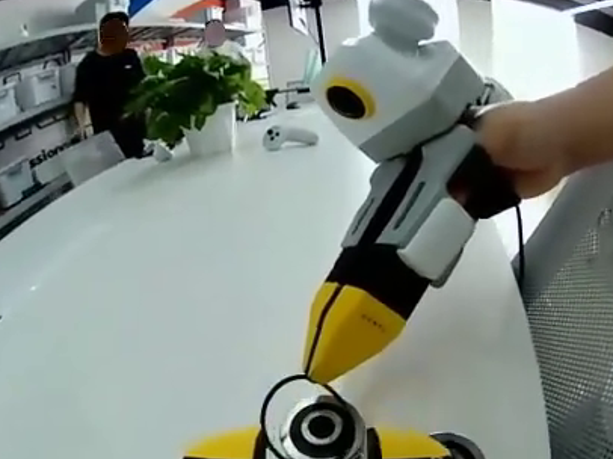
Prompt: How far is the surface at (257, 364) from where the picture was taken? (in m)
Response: 0.194 m, roughly.

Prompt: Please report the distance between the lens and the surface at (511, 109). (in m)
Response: The camera is 0.141 m from the surface at (511, 109).

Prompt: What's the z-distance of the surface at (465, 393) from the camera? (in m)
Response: Its depth is about 0.151 m.

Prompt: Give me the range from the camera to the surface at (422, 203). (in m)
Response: It's roughly 0.128 m from the lens.

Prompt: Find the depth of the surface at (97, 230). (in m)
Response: Somewhere near 0.474 m.

